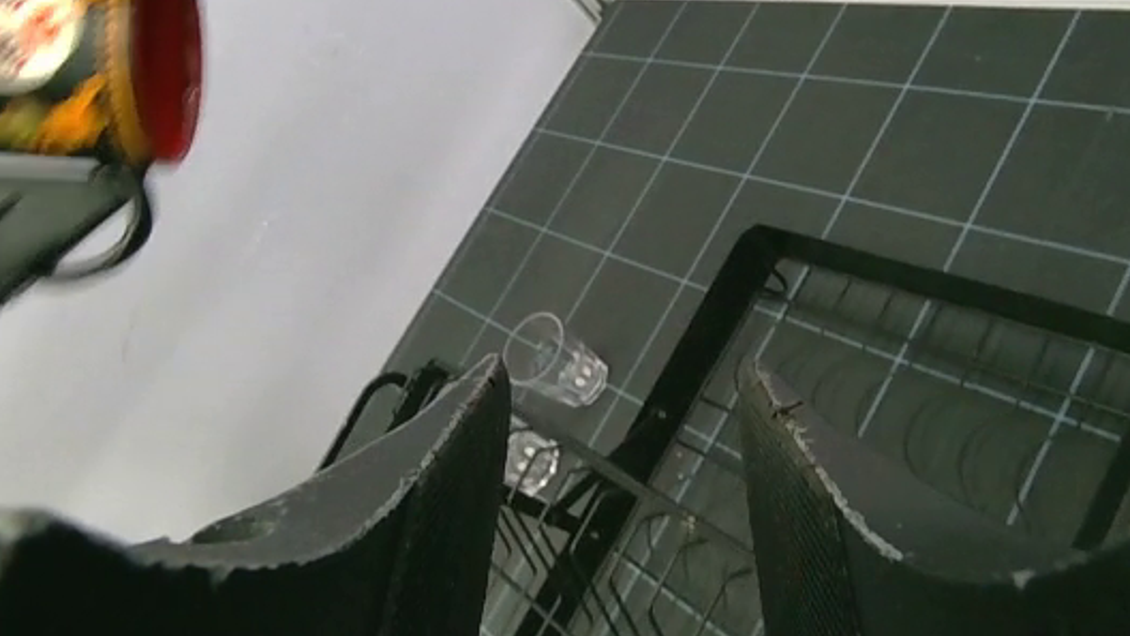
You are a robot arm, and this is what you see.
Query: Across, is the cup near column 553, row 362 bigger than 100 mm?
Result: No.
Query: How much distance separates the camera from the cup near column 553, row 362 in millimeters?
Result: About 718 mm.
